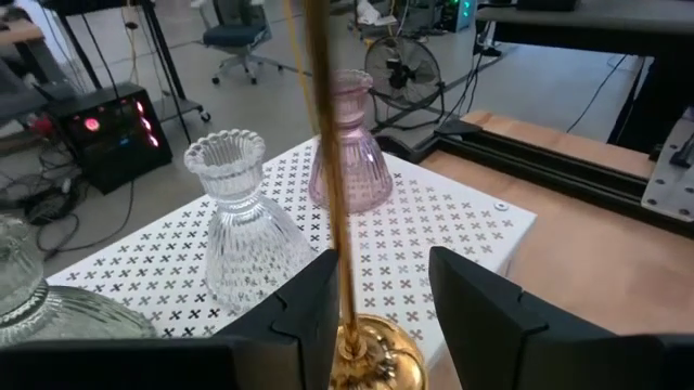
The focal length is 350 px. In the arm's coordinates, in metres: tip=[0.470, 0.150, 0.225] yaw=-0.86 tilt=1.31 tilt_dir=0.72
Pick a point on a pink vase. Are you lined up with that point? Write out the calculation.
Pink vase: pixel (352, 152)
Spot straight below the gripper: (375, 381)
Gap right in the image ≈ -0.009 m
Gap up in the image ≈ 0.150 m
Image right, in the arm's axes = (cos(yaw), sin(yaw)) = (cos(-0.86), sin(-0.86)) = (0.652, -0.758)
Image up, in the arm's axes = (-sin(yaw), cos(yaw)) = (0.758, 0.652)
Move = gap right × image right + gap up × image up = -0.009 × (0.652, -0.758) + 0.150 × (0.758, 0.652) = (0.108, 0.105) m
Goal = tip + move = (0.470, 0.150) + (0.108, 0.105) = (0.578, 0.255) m
Distance to move = √(0.108² + 0.105²) = 0.151 m
Lined up (within 0.02 m)? 0.151 ≥ 0.02, so no
